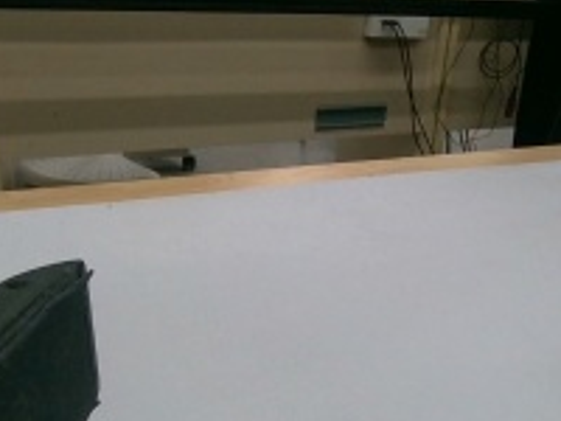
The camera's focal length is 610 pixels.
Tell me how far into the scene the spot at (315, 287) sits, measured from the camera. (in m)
0.33 metres
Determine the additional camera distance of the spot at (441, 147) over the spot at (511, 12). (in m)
0.41 metres
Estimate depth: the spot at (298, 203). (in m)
0.45 metres
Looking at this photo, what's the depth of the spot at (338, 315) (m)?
0.31 metres
